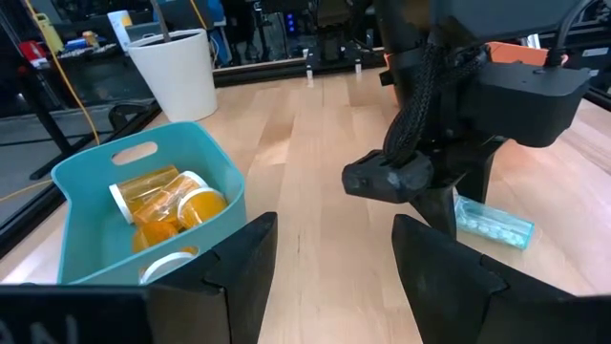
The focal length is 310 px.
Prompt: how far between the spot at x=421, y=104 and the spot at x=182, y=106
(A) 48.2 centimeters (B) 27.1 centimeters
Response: A

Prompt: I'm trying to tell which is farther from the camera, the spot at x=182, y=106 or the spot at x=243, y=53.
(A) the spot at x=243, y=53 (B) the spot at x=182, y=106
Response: A

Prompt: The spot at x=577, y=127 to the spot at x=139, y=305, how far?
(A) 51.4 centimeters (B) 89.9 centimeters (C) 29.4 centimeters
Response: A

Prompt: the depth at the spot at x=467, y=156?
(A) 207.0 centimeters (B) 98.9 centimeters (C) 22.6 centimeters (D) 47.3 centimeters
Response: C

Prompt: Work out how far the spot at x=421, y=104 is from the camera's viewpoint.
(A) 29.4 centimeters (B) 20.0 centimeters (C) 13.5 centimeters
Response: B

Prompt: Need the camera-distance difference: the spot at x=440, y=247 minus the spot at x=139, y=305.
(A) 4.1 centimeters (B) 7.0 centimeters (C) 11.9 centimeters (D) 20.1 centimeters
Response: A

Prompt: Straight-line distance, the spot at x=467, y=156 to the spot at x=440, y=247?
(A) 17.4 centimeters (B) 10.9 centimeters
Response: A

